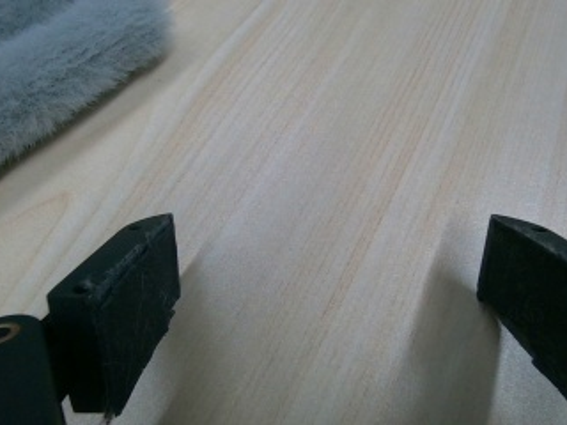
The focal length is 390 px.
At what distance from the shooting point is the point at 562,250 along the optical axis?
0.071 meters

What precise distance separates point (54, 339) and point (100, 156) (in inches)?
3.11

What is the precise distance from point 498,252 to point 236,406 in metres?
0.071

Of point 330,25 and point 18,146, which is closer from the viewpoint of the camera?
point 18,146

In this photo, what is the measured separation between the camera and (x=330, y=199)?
11.9 centimetres

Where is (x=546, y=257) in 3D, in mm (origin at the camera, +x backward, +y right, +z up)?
(-71, 50, -9)

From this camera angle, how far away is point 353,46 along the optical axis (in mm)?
150

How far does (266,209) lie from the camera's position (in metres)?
0.118

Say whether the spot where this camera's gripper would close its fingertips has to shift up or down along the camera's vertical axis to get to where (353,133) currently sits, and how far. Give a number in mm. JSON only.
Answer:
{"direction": "up", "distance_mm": 34}

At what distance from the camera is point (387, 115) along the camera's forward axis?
0.437 ft

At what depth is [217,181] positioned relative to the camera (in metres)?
0.123

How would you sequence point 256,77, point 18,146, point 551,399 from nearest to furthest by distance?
point 551,399
point 18,146
point 256,77

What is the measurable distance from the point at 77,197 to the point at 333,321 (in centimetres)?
8.7

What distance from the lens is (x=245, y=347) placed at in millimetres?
99

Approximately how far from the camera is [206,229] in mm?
115

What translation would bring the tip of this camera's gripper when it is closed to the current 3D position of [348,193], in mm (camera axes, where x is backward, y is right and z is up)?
(-6, 7, 13)

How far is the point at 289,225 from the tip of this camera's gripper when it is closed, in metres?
0.012

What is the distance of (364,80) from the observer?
14.1 cm

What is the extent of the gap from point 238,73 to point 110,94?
1.83 inches

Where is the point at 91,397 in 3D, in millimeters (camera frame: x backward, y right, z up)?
(-66, -32, -31)

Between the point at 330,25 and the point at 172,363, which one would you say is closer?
the point at 172,363

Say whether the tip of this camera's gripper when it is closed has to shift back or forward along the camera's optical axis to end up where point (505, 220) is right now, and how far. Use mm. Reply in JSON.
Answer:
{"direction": "back", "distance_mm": 28}

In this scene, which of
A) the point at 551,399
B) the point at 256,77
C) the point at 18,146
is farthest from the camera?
the point at 256,77

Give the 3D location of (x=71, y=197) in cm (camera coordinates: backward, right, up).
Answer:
(-12.1, -6.6, 0.5)

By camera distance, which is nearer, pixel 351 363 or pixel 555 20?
pixel 351 363

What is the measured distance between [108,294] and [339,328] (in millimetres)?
59

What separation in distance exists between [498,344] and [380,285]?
0.110 feet
